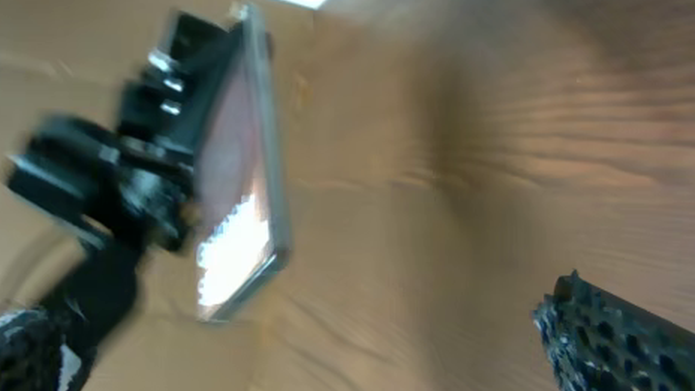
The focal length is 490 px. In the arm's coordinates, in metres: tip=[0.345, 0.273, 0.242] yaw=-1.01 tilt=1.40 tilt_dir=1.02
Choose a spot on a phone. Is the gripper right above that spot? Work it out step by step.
Phone: at (240, 192)
Going straight down, the gripper lands: right of the image
Gap right in the image ≈ -0.090 m
Gap up in the image ≈ 0.092 m
Image right, in the arm's axes = (cos(yaw), sin(yaw)) = (cos(-1.01), sin(-1.01)) = (0.532, -0.847)
Image up, in the arm's axes = (-sin(yaw), cos(yaw)) = (0.847, 0.532)
Move = gap right × image right + gap up × image up = -0.090 × (0.532, -0.847) + 0.092 × (0.847, 0.532) = (0.030, 0.125) m
Goal = tip + move = (0.345, 0.273) + (0.030, 0.125) = (0.375, 0.398) m
Distance to move = √(0.030² + 0.125²) = 0.129 m
Lined up (within 0.02 m)? 0.129 ≥ 0.02, so no
